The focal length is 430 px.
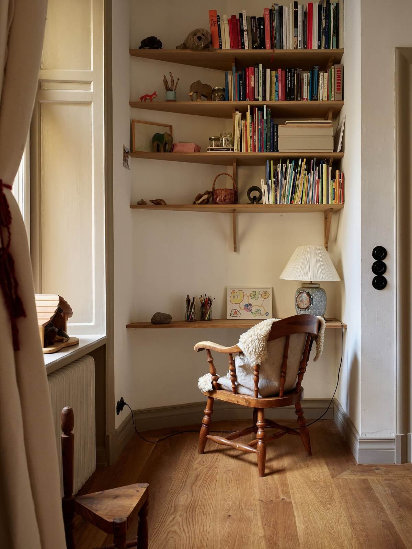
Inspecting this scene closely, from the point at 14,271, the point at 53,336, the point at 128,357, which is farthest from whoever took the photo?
the point at 128,357

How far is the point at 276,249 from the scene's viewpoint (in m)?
3.26

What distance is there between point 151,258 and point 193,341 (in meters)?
0.69

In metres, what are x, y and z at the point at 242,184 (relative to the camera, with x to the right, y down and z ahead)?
(0.27, -0.69, 3.25)

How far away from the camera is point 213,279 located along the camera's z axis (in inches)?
127

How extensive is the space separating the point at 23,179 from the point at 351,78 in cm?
212

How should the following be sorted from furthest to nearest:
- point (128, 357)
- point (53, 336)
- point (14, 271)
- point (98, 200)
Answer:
point (128, 357), point (98, 200), point (53, 336), point (14, 271)

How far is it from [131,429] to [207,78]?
2.59 m

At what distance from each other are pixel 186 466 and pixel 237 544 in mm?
756

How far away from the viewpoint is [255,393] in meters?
2.42

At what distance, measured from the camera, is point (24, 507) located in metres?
0.94

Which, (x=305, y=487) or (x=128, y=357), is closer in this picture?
(x=305, y=487)

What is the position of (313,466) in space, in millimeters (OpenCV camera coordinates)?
(616, 1101, 2451)

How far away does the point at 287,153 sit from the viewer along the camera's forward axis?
2.96 metres

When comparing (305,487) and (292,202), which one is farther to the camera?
(292,202)

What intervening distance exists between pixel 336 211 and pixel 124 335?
178 centimetres

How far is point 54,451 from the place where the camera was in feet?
3.45

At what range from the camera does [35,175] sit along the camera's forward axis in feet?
7.75

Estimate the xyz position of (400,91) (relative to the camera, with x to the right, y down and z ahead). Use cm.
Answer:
(114, -108, 252)

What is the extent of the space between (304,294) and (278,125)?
46.9 inches

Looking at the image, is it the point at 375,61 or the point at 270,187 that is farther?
the point at 270,187

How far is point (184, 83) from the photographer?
10.4ft

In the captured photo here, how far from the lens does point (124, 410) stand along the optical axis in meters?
2.81
